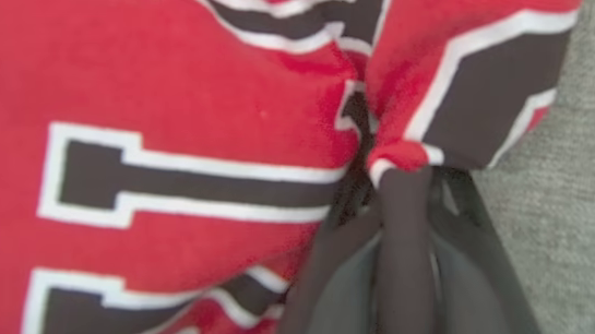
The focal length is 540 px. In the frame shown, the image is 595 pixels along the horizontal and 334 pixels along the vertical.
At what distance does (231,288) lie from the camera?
8.6cm

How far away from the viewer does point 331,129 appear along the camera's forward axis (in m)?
0.084

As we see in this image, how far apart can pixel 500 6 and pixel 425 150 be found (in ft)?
0.078

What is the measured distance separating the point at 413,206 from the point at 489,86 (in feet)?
0.067

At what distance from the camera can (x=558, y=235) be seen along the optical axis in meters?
0.086

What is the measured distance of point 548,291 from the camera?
0.282ft

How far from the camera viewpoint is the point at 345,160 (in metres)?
0.085

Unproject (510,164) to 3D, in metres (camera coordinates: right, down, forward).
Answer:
(0.036, 0.000, 0.087)

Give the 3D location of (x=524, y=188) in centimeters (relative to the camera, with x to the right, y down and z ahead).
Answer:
(3.8, 0.4, 8.7)

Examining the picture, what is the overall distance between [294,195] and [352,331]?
2.2 cm

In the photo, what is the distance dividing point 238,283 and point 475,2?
54mm

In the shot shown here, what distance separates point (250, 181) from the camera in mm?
81

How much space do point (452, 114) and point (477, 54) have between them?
0.033 feet

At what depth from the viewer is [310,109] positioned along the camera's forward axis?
0.083 m

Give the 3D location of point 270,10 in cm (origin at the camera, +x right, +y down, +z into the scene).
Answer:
(-0.4, -2.5, 8.5)

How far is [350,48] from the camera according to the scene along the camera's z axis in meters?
0.086

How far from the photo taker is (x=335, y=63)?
8.7 centimetres
